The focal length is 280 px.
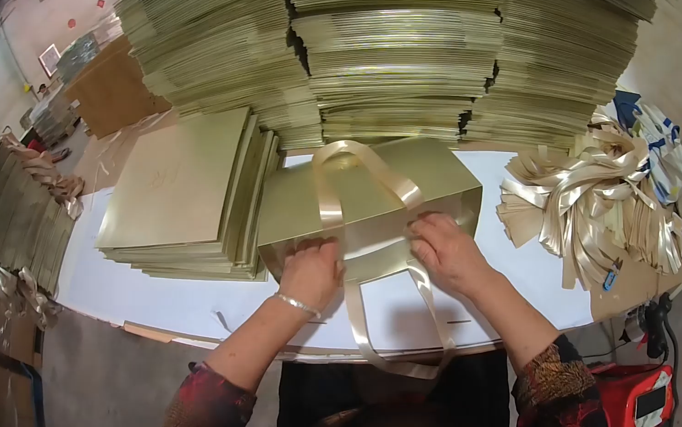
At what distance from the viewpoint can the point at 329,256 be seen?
38.2 centimetres

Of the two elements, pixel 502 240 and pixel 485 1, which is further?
pixel 502 240

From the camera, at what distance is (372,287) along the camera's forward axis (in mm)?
443

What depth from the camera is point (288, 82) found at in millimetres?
456

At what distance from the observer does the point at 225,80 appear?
17.03 inches

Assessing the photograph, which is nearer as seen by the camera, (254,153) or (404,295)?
(404,295)

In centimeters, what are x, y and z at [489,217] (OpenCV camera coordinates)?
(27.7, 0.6, 47.4)

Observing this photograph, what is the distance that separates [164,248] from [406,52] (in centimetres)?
46.7

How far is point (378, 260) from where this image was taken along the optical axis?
0.455 meters

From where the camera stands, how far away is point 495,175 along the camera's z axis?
0.505 meters

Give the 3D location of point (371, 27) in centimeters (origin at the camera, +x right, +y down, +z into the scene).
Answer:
(3.9, -26.9, 34.2)

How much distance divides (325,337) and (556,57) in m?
0.622

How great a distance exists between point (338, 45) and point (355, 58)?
0.119 ft

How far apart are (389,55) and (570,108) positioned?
0.420m

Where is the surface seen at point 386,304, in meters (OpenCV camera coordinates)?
(0.069, 0.141, 0.419)

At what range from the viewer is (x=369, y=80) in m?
0.432

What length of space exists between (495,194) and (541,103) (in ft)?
0.744

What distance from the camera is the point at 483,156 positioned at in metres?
0.521

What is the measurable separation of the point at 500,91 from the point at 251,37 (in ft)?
1.466

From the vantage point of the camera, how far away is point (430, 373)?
1.275 ft
